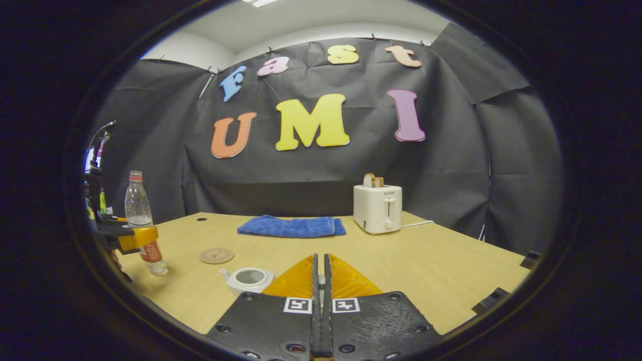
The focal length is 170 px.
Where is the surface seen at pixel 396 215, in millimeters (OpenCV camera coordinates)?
(242, 69, 472)

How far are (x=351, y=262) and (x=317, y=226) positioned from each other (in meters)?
0.25

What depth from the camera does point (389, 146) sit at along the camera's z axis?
66.0cm

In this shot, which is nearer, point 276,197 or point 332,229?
point 332,229

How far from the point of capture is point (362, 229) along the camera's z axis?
1.821 ft

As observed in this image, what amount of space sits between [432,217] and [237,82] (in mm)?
1502

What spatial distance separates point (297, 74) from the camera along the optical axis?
2.345 ft

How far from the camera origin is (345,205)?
758mm

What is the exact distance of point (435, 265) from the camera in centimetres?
24.7

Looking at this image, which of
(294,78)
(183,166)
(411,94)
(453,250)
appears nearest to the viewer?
(453,250)

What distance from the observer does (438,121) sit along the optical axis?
572 mm

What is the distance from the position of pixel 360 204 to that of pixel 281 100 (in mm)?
738

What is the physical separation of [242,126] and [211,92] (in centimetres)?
55.2

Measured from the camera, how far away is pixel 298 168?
761 millimetres

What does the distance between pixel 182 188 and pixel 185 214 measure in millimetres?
207

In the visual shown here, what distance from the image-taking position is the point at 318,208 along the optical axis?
30.81 inches

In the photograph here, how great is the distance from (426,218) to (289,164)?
72.9 centimetres

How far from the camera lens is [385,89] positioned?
62.0 centimetres

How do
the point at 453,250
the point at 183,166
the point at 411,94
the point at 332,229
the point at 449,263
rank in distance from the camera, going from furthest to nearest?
the point at 183,166 → the point at 411,94 → the point at 332,229 → the point at 453,250 → the point at 449,263

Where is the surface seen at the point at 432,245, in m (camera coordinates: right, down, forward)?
(0.297, 0.150, 0.341)

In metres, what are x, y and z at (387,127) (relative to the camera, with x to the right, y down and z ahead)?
(0.310, -0.351, 0.642)

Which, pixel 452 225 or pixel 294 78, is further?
pixel 294 78
